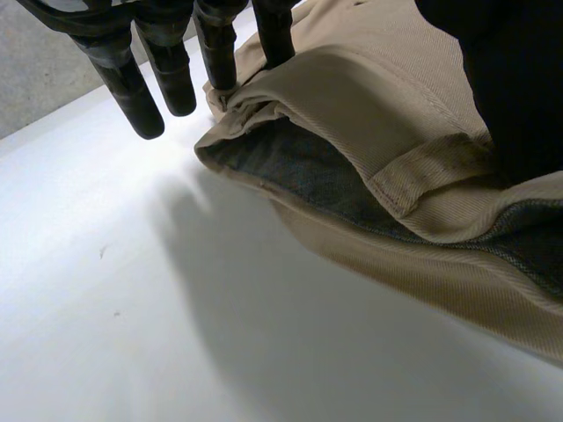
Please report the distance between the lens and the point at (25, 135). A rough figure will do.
Measured from the camera, the point at (25, 135) is 50 cm away.
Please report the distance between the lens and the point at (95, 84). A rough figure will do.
Measured from the camera, the point at (95, 84) is 58 cm away.
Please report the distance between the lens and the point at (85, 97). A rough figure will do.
Measured from the camera, the point at (85, 97) is 55 cm away.
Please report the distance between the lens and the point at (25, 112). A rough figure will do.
Measured from the camera, the point at (25, 112) is 55 cm away.
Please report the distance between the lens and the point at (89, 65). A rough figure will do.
Measured from the camera, the point at (89, 65) is 57 cm away.
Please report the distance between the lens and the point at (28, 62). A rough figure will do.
Measured from the camera, the point at (28, 62) is 53 cm away.
